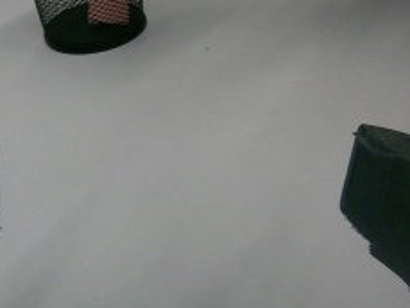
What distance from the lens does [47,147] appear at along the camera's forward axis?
0.672 feet

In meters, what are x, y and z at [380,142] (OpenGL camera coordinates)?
(0.035, 0.002, -0.087)

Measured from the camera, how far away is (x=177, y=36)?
0.292 meters

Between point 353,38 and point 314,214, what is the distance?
0.157 meters

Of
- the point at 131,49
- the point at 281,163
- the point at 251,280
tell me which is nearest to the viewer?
the point at 251,280

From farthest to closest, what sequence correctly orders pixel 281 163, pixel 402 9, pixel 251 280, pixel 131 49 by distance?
pixel 402 9
pixel 131 49
pixel 281 163
pixel 251 280

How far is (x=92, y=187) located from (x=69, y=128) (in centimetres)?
5.1

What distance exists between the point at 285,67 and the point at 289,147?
75 millimetres

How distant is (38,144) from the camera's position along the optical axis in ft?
0.678

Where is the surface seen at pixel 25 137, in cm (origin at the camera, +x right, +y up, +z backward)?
(-10.3, 1.0, -21.2)

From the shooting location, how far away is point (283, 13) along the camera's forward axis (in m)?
0.313

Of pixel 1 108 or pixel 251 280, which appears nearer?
pixel 251 280

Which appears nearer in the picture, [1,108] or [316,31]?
[1,108]

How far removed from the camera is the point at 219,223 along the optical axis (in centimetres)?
16.9

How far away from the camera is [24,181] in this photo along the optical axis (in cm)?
18.6

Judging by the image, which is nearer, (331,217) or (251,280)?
(251,280)

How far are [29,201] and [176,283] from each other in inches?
3.27

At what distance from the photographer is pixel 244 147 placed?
203 mm

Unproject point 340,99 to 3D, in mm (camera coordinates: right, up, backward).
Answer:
(74, 30, -230)

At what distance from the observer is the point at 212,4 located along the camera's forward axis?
33.1 centimetres

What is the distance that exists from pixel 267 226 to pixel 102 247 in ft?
0.228

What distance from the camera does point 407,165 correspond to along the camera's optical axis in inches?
3.14

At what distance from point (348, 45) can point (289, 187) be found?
5.34 inches
